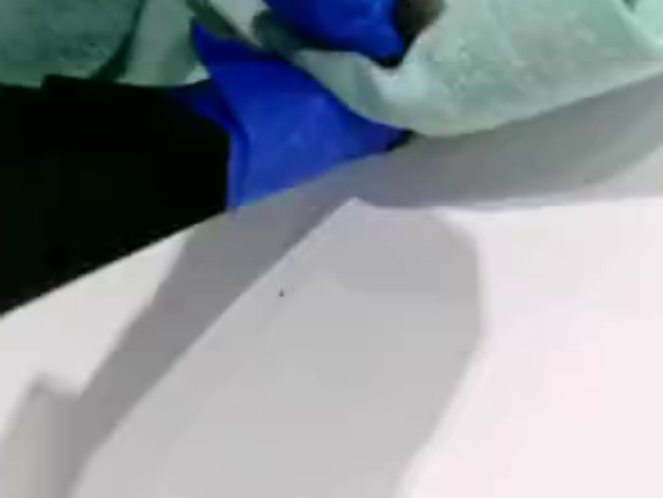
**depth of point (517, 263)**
5.4 inches

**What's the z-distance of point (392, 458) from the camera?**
5.5 inches

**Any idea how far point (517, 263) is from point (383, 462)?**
1.3 inches

